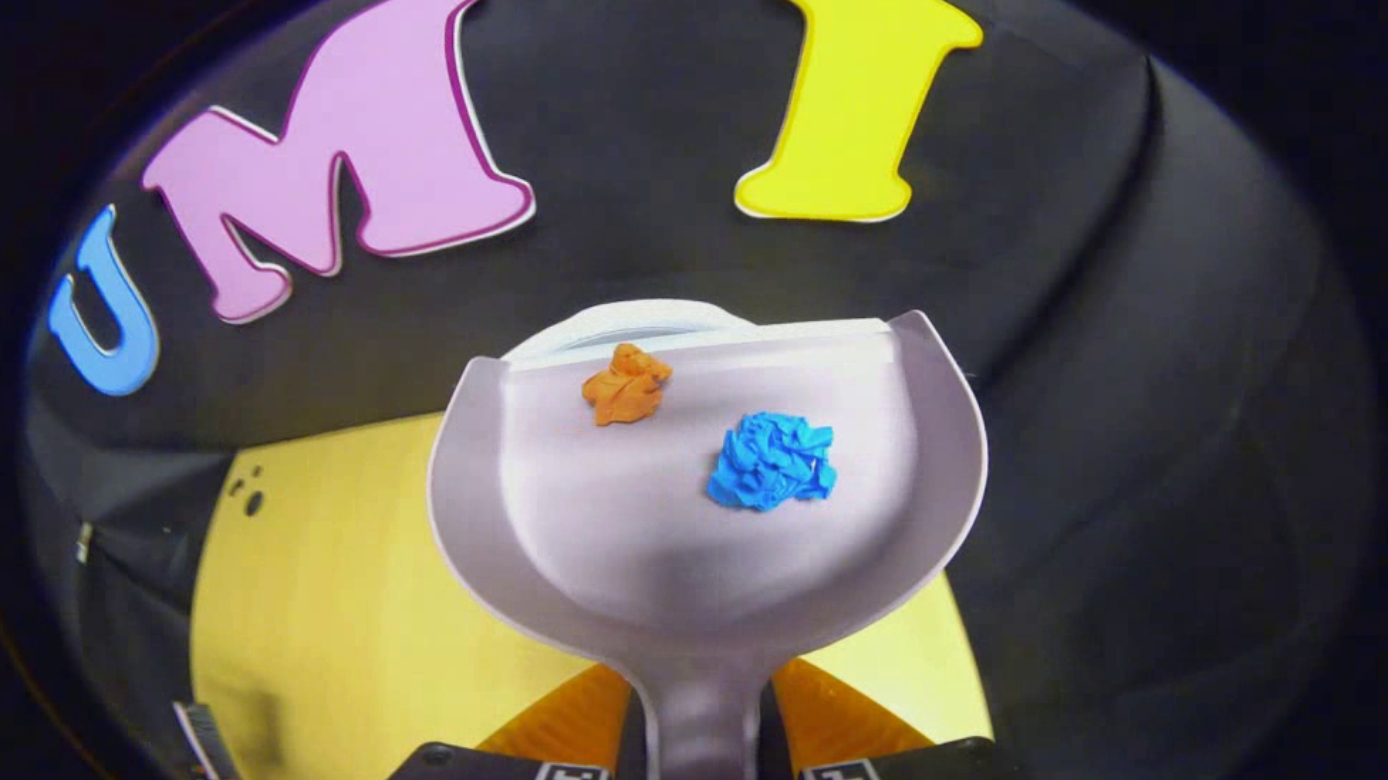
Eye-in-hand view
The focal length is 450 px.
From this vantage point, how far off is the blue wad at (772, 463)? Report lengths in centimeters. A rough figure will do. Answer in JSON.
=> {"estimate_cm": 17}
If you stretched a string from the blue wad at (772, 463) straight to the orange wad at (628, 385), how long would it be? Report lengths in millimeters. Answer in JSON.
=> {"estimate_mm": 73}
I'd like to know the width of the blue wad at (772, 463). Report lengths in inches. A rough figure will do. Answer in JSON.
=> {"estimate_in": 2}
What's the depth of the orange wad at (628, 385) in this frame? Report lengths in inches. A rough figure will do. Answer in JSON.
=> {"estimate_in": 8}
